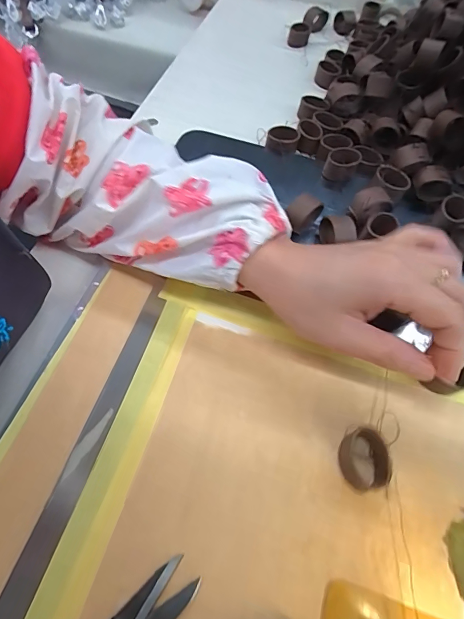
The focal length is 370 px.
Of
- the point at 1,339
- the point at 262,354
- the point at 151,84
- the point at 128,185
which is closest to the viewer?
the point at 1,339

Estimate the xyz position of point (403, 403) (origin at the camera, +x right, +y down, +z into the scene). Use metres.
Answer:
(0.110, 0.060, 0.246)

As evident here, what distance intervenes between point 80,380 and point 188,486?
0.300ft

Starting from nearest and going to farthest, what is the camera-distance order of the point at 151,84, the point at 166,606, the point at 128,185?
the point at 166,606 → the point at 128,185 → the point at 151,84

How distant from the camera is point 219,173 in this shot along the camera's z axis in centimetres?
22.8

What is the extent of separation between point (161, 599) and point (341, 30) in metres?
0.66

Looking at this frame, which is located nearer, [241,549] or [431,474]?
[241,549]

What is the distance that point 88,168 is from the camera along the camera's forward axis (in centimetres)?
24.2

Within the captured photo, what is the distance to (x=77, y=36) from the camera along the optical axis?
1.800 ft

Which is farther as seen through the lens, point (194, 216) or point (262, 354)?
point (262, 354)

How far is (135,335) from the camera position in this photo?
0.25m

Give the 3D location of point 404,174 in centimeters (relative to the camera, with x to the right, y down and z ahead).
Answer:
(15.1, -11.9, 33.3)

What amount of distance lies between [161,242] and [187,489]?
145 millimetres

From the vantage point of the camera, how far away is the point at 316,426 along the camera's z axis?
0.762 feet

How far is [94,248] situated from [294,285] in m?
0.15

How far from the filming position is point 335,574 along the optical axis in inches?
7.70

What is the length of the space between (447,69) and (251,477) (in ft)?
1.24

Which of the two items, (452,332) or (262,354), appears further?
(262,354)

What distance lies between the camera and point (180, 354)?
0.24m

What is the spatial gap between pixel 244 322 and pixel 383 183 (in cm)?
18.1

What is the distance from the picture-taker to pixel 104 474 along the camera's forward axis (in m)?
0.21

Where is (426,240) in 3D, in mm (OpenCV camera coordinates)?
(115, -41, 227)

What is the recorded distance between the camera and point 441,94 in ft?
1.16
